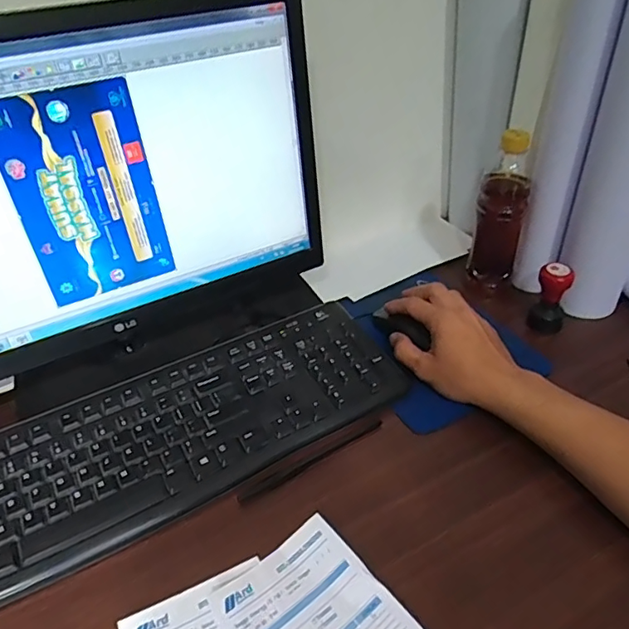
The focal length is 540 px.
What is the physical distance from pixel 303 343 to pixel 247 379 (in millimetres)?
72

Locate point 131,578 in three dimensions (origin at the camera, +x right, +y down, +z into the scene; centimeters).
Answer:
(-13.6, 19.6, 39.7)

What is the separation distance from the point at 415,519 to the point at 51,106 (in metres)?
0.42

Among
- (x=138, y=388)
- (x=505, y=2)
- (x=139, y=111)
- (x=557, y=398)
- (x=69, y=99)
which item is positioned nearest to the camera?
(x=69, y=99)

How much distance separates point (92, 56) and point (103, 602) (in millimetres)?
397

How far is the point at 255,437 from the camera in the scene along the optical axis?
0.47 meters

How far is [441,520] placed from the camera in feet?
1.40

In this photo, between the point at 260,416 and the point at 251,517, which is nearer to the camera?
the point at 251,517

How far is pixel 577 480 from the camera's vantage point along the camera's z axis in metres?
0.44

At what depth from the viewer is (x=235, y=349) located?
0.55 m

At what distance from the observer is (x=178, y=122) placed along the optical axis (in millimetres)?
676

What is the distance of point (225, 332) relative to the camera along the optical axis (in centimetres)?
62.6

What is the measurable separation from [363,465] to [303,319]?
0.610ft

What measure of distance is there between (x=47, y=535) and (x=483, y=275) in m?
0.52

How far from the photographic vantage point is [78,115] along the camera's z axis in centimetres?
40.9

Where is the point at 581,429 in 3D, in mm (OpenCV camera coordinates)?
(213, 92, 428)

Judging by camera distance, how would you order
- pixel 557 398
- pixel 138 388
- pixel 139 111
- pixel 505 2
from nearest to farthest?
pixel 557 398 < pixel 138 388 < pixel 505 2 < pixel 139 111

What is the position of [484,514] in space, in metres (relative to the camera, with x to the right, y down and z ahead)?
(0.136, 0.160, 0.429)

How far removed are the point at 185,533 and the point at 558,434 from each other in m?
0.31

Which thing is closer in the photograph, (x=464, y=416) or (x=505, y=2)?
(x=464, y=416)

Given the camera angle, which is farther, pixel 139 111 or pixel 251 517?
pixel 139 111

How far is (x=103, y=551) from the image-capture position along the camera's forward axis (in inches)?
16.27

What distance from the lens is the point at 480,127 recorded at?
2.175ft
